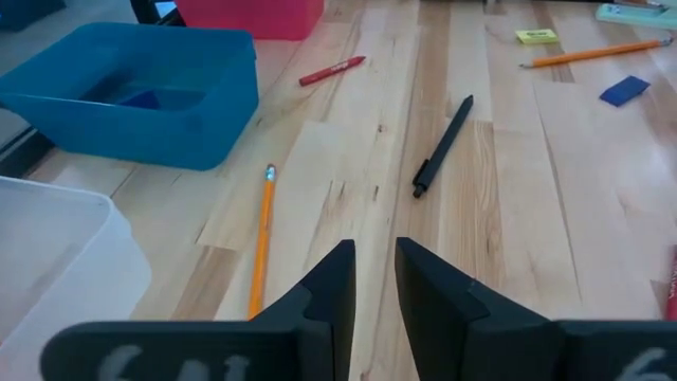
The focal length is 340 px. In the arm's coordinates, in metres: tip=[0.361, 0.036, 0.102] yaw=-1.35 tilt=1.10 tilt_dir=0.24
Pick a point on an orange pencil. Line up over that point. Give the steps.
Orange pencil: pixel (262, 238)
Going straight down, the gripper lands at: (366, 362)
Error right in the picture: about -0.070 m
Error up in the picture: about 0.080 m
Picture right, in the arm's axes = (cos(yaw), sin(yaw)) = (cos(-1.35), sin(-1.35)) = (0.219, -0.976)
Picture up, in the arm's axes = (-sin(yaw), cos(yaw)) = (0.976, 0.219)
Move = error right * picture right + error up * picture up = -0.070 * (0.219, -0.976) + 0.080 * (0.976, 0.219) = (0.063, 0.086) m
New position = tip + move = (0.361, 0.036) + (0.063, 0.086) = (0.424, 0.122) m
Distance to move = sqrt(0.063^2 + 0.086^2) = 0.107 m
Lined up to begin with (within 0.02 m)? 0.107 >= 0.02, so no
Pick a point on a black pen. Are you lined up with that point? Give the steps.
Black pen: pixel (442, 147)
Going straight down, the gripper lands at: (366, 362)
Error right in the picture: about 0.071 m
Error up in the picture: about 0.166 m
Picture right, in the arm's axes = (cos(yaw), sin(yaw)) = (cos(-1.35), sin(-1.35)) = (0.219, -0.976)
Picture up, in the arm's axes = (-sin(yaw), cos(yaw)) = (0.976, 0.219)
Move = error right * picture right + error up * picture up = 0.071 * (0.219, -0.976) + 0.166 * (0.976, 0.219) = (0.178, -0.033) m
New position = tip + move = (0.361, 0.036) + (0.178, -0.033) = (0.539, 0.003) m
Distance to move = sqrt(0.178^2 + (-0.033)^2) = 0.181 m
Lined up (within 0.02 m)? 0.181 >= 0.02, so no
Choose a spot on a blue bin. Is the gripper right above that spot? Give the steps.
Blue bin: pixel (143, 95)
Going straight down, the gripper lands at: (366, 362)
Error right in the picture: about -0.211 m
Error up in the picture: about 0.239 m
Picture right, in the arm's axes = (cos(yaw), sin(yaw)) = (cos(-1.35), sin(-1.35)) = (0.219, -0.976)
Picture up, in the arm's axes = (-sin(yaw), cos(yaw)) = (0.976, 0.219)
Move = error right * picture right + error up * picture up = -0.211 * (0.219, -0.976) + 0.239 * (0.976, 0.219) = (0.187, 0.258) m
New position = tip + move = (0.361, 0.036) + (0.187, 0.258) = (0.548, 0.294) m
Distance to move = sqrt(0.187^2 + 0.258^2) = 0.319 m
Lined up (within 0.02 m)? 0.319 >= 0.02, so no
